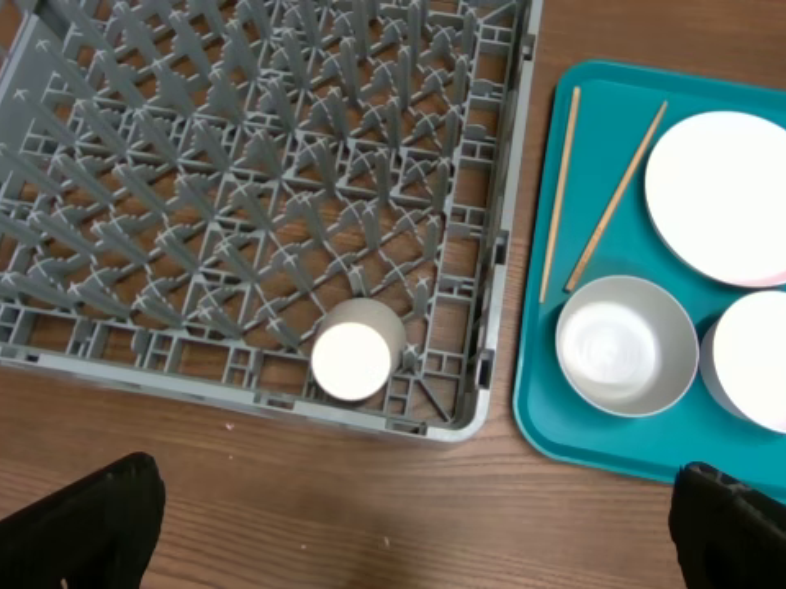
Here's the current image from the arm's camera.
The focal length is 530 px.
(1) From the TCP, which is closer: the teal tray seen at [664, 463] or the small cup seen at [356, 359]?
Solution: the small cup
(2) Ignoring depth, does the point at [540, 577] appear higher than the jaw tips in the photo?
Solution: no
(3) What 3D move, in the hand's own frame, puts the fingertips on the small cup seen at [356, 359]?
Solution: 4.4 cm to the left, then 13.2 cm down, then 24.5 cm forward
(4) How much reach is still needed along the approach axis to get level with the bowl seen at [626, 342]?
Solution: 34.6 cm
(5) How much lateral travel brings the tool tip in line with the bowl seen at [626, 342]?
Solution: 18.9 cm to the right
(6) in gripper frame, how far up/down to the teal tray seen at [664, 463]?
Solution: 26.3 cm down
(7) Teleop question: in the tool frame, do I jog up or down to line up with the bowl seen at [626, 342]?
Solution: down
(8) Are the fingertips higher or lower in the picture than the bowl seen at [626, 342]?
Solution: lower
